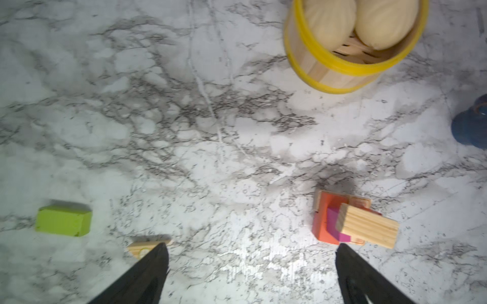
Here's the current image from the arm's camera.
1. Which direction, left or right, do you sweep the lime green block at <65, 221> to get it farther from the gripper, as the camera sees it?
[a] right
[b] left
[b]
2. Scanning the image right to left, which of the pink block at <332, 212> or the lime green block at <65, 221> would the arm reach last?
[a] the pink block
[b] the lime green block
[b]
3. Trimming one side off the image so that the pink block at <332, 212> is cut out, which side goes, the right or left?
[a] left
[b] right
[b]
